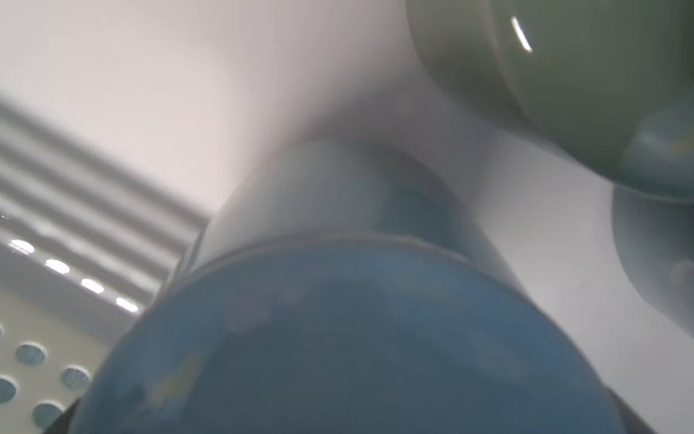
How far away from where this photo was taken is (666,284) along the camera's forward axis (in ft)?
0.54

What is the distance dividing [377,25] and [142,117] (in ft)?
0.26

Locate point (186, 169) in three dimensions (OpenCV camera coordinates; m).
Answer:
(-0.053, -0.015, 0.167)

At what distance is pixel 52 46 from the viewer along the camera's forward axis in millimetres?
153

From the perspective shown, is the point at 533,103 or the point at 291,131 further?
the point at 291,131

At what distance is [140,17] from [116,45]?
0.01 meters

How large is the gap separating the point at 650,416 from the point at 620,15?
0.17 metres

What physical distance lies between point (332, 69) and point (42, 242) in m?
0.11

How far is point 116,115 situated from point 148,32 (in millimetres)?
27

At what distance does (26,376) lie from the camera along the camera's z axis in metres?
0.15

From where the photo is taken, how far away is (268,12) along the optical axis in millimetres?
155

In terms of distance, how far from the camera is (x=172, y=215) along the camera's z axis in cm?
17.1

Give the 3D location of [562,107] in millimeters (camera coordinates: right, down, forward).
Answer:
(35, -17, 86)

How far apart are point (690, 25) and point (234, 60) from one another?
0.396ft

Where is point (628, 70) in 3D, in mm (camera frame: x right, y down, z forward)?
(44, -22, 82)

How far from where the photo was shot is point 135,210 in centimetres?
16.9

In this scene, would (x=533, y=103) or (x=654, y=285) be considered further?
(x=654, y=285)

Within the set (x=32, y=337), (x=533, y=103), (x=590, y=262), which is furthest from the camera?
(x=590, y=262)

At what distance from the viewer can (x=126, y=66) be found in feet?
0.51

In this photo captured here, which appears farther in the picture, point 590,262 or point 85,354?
point 590,262

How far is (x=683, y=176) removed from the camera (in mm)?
90

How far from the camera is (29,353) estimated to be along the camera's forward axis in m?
0.15

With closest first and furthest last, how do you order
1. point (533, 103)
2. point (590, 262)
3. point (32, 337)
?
point (533, 103)
point (32, 337)
point (590, 262)
